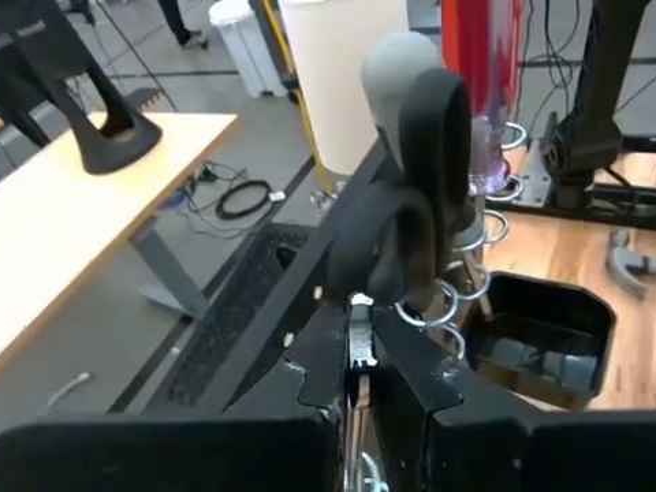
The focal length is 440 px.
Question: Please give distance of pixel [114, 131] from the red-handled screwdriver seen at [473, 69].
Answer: around 1401 mm

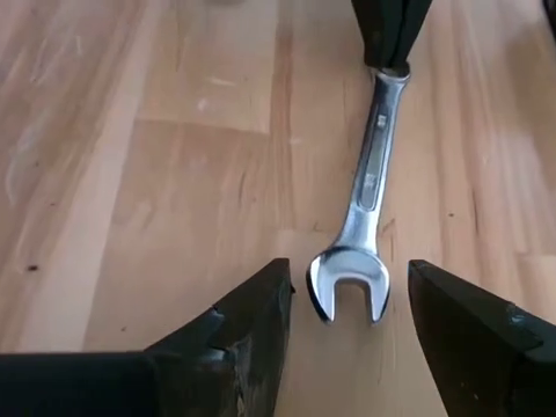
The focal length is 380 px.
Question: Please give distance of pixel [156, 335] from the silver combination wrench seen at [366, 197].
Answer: around 73 mm

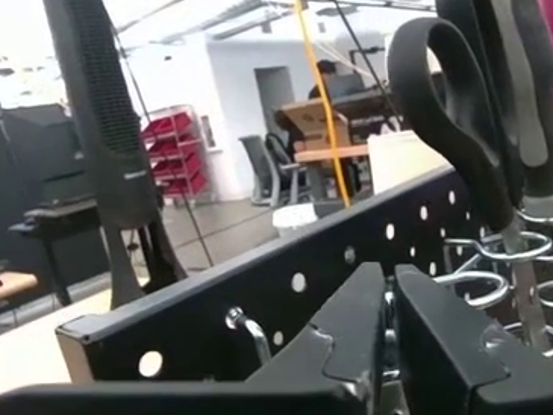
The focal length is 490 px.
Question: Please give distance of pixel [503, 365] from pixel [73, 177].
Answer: around 3300 mm

